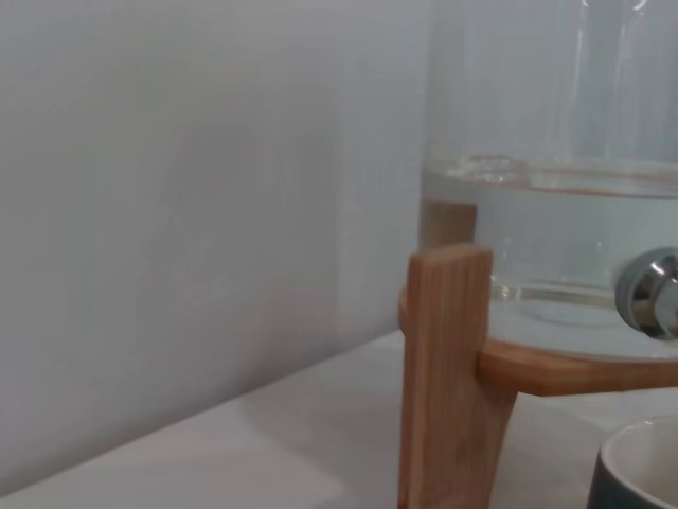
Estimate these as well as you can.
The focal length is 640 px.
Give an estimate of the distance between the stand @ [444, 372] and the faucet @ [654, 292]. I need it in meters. about 0.079 metres
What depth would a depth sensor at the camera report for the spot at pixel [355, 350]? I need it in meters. about 0.504 metres
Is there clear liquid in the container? Yes, the container is partly filled with clear liquid.
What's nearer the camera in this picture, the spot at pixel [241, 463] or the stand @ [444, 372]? the stand @ [444, 372]
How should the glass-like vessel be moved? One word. Carefully
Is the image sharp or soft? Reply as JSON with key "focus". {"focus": "soft"}
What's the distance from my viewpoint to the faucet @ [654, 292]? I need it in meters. about 0.228 metres
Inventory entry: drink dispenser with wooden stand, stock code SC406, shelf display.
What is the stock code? Stock code SC406
